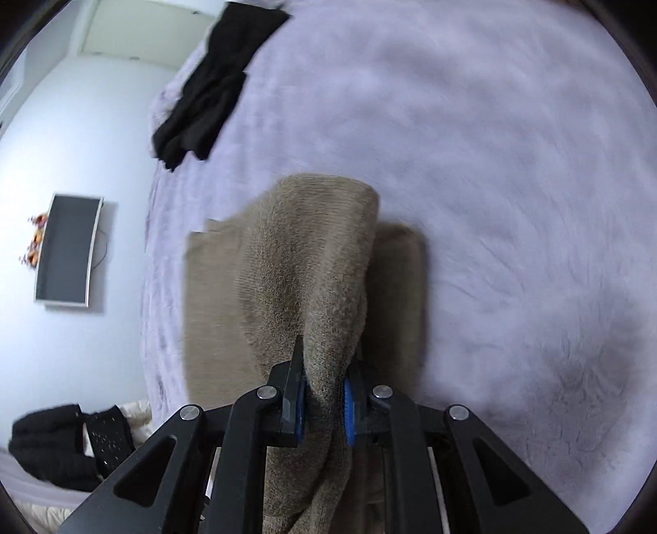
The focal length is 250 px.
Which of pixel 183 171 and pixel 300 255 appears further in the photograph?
pixel 183 171

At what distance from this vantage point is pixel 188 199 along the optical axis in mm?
407

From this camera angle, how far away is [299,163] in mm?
189

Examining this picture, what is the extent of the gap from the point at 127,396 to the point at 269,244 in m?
1.769

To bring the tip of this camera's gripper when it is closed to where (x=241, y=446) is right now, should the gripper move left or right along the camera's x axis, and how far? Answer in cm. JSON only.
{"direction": "left", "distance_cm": 2.1}

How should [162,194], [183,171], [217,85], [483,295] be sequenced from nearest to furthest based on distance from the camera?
[483,295] < [217,85] < [183,171] < [162,194]

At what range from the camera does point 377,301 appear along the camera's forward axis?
0.128m

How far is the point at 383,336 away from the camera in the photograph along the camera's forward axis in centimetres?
12.4

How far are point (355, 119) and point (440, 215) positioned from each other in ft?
0.321

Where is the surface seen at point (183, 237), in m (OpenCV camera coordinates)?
(-0.242, -0.070, 0.390)

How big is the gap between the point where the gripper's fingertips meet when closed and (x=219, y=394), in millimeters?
144

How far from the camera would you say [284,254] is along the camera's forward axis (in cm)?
11.3

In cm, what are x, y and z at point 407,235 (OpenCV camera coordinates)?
(4.3, -2.1, 12.0)

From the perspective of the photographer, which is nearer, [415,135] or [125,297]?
[415,135]

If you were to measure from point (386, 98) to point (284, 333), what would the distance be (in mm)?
161

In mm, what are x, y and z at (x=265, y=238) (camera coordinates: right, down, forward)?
(-27, -19, 117)

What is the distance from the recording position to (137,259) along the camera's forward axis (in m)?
1.340

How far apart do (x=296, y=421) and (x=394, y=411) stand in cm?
2.9

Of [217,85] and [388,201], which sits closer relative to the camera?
[388,201]

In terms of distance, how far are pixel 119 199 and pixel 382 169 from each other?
1883 mm

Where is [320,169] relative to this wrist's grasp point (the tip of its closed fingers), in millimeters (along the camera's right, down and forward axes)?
(-2, -115, 42)

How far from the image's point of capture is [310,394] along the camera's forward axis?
8.6cm

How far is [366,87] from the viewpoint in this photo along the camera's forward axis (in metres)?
0.147

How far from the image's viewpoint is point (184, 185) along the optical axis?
0.449m

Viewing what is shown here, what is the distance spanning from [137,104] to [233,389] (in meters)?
2.418

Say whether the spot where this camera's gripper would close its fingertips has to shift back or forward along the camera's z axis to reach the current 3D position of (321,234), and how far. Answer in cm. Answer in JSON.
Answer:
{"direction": "back", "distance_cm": 2.2}

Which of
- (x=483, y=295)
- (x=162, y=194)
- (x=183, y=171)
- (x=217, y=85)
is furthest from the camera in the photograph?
(x=162, y=194)
